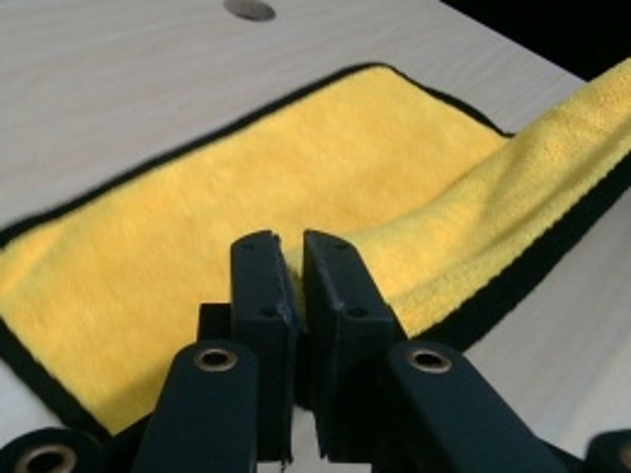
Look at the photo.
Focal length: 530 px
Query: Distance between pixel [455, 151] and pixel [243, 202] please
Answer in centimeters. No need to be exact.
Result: Roughly 18 centimeters.
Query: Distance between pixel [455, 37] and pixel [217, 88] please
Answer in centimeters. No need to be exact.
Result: Roughly 30 centimeters.
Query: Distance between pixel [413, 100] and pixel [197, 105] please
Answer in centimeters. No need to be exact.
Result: Roughly 18 centimeters.
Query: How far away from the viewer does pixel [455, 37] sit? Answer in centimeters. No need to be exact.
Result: It's 56 centimeters away.
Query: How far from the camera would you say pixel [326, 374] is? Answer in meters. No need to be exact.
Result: That's 0.08 meters.
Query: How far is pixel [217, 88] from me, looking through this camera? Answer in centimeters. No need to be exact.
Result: That's 38 centimeters.
